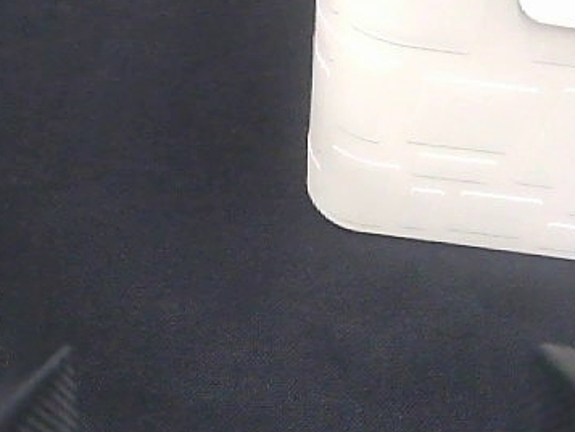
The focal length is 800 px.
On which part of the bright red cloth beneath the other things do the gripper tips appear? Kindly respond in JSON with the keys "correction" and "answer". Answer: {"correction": "The cloth-like surface is dark, nearly black or navy, rather than bright red.", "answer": "The gripper tips appear over its lower left and lower right."}
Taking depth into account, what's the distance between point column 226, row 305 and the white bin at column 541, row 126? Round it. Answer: 0.17 metres
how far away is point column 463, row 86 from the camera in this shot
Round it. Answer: 0.33 metres
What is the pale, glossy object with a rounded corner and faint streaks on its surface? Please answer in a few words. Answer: A white plastic container
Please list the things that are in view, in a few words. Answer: White plastic container, dark fabric-like surface, two gripper tips
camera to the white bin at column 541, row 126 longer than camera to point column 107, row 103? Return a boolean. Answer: false
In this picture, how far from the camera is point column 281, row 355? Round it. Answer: 0.39 metres
